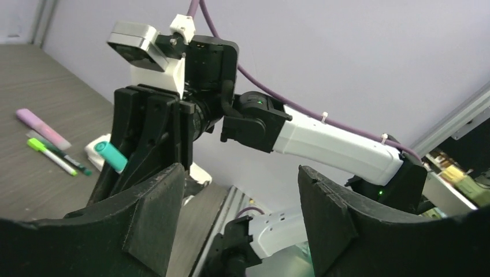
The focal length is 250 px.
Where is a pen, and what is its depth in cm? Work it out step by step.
Location: (34, 143)
Edges: (29, 139), (76, 174)
Span in pixels = √((76 - 29)² + (174 - 139)²) = 59 px
Physical span ≈ 10.8 cm
Depth = focal length × physical span / span in pixels = 250 × 10.8 / 59 = 45.8 cm
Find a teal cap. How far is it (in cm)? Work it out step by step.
Location: (104, 148)
Edges: (98, 142), (123, 167)
Span in pixels = √((123 - 98)² + (167 - 142)²) = 35 px
Physical span ≈ 3.0 cm
Depth = focal length × physical span / span in pixels = 250 × 3.0 / 35 = 21.4 cm
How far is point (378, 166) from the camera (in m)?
0.345
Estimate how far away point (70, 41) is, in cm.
71.1
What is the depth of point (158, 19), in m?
0.646
